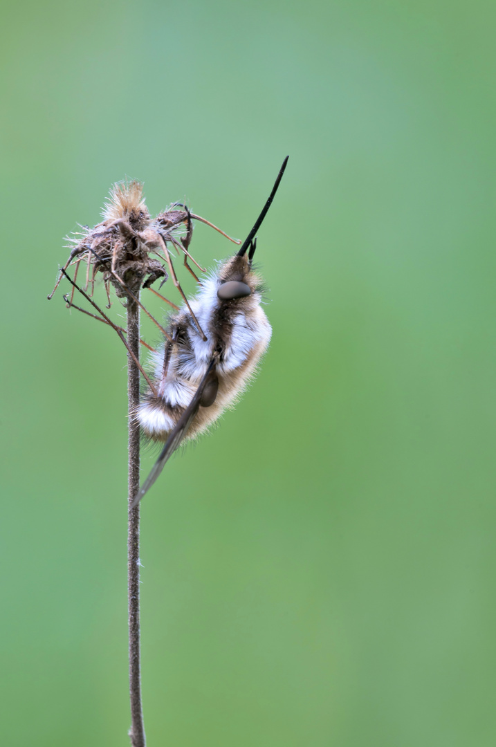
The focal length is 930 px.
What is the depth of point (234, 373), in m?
0.055
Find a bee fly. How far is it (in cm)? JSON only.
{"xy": [205, 354], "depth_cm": 5.4}
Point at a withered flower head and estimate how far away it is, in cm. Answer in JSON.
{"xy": [131, 241], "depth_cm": 4.7}
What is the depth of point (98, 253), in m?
0.047
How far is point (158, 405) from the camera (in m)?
0.052
